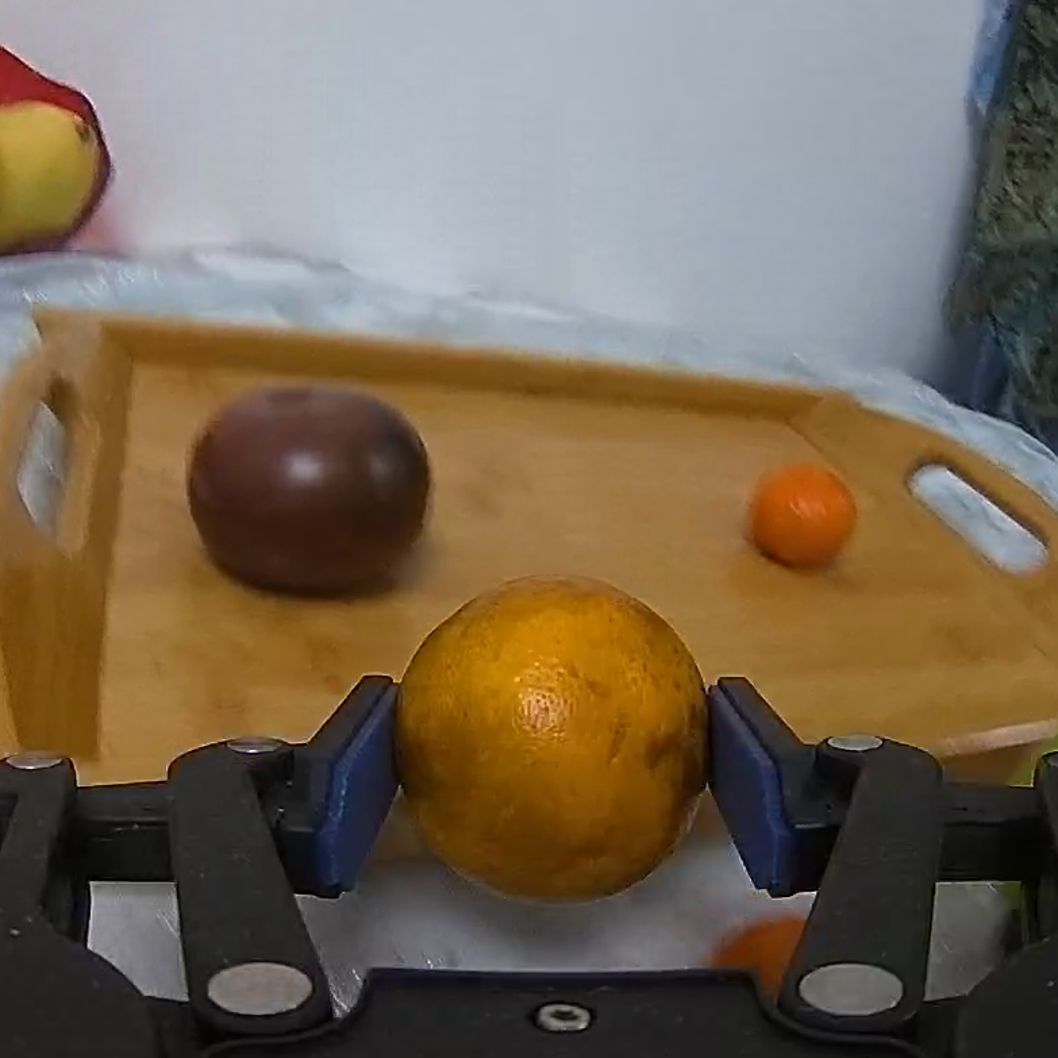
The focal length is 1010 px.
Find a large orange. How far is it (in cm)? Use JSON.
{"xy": [554, 714], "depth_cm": 13.1}
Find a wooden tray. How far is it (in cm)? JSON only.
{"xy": [111, 647], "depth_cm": 22.2}
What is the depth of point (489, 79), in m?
0.705
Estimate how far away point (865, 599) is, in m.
0.337
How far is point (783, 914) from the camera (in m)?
0.205
